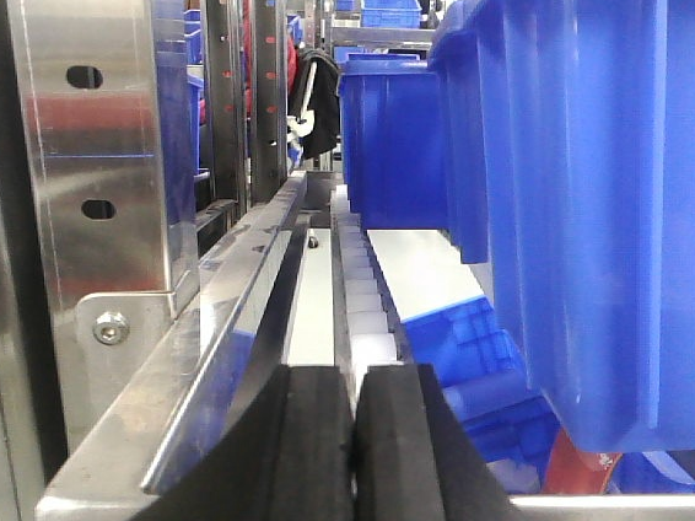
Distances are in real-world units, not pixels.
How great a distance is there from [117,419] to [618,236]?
0.18m

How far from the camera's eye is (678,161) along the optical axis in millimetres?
190

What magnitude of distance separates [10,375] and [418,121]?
1.523 feet

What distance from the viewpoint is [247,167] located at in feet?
2.94

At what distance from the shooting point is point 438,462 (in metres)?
0.09

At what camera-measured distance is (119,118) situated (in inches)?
8.88

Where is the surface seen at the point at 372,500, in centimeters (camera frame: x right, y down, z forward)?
(0.3, 3.0, 7.8)

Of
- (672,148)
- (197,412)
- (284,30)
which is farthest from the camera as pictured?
(284,30)

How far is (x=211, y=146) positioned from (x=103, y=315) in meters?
0.61

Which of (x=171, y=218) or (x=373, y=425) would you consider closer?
(x=373, y=425)

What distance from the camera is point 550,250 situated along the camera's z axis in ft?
0.71

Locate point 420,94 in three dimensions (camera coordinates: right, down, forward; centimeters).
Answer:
(7.4, -17.1, 61.6)

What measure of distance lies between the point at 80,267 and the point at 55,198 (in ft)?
0.10

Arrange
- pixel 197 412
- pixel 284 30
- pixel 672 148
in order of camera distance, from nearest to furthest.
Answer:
pixel 672 148 < pixel 197 412 < pixel 284 30

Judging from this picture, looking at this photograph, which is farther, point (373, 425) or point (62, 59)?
point (62, 59)

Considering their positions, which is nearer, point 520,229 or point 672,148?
point 672,148

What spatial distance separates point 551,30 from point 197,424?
0.605 feet

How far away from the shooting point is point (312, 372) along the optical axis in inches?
4.06

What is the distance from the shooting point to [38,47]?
21.5cm

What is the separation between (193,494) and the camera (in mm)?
77

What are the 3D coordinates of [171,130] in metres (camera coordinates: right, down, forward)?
(-0.070, -0.051, 0.239)

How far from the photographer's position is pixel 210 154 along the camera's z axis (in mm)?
836

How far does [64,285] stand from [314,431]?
0.20 meters
